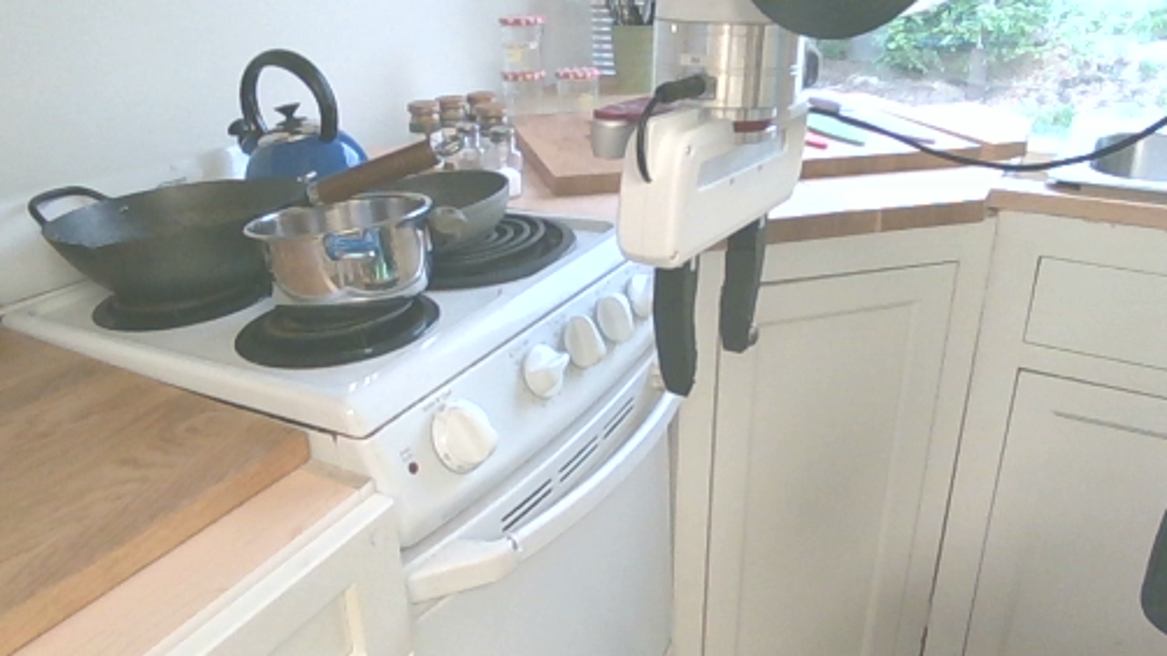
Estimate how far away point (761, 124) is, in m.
0.540
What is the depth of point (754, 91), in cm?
51.7
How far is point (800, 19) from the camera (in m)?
0.413
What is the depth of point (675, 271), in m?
0.543
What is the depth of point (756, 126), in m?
0.539
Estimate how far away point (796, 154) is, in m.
0.631
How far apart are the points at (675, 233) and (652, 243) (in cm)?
1.4
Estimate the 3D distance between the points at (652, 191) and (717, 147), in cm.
5.8
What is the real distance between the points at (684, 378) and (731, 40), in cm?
20.5
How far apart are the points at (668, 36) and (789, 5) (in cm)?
12.5
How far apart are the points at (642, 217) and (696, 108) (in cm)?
7.7
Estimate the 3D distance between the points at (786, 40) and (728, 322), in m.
0.209
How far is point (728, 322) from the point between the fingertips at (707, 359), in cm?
4.2
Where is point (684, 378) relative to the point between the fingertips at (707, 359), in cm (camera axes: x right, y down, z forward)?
-2.3, 1.0, -4.3
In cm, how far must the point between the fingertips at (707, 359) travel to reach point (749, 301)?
5.2
